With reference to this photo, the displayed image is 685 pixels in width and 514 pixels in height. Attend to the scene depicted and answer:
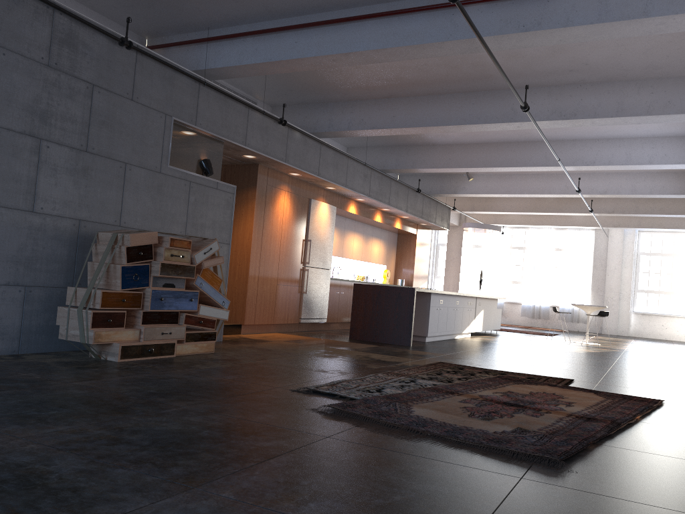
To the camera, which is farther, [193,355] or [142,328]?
[193,355]

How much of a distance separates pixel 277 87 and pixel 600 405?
22.6 ft

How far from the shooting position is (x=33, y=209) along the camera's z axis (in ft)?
18.3

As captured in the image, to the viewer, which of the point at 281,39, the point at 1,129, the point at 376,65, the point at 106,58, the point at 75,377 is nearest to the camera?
the point at 75,377

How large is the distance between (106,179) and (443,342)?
6838 mm

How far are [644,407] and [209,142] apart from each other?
596 cm

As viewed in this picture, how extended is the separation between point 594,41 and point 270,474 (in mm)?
6366

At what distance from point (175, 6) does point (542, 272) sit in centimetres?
1792

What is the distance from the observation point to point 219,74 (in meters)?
7.63

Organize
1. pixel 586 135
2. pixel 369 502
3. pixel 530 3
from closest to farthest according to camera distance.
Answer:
1. pixel 369 502
2. pixel 530 3
3. pixel 586 135

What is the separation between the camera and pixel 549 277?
22.0 metres

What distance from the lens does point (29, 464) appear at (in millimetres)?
2527

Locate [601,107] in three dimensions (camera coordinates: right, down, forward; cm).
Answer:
(319, -223, 811)

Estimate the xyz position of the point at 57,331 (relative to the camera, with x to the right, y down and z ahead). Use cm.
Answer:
(-307, 61, 586)

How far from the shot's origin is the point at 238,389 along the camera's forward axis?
467 cm

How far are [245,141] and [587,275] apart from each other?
16474 millimetres

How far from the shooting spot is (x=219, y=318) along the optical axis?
6924mm

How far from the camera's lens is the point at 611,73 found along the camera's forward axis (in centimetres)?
782

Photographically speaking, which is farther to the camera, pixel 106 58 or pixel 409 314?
pixel 409 314

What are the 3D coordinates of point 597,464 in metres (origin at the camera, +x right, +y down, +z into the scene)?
(1.28, 1.08, 3.30)

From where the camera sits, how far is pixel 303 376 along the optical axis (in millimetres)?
5589

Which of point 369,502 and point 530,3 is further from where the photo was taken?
point 530,3

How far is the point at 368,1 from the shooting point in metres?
6.41
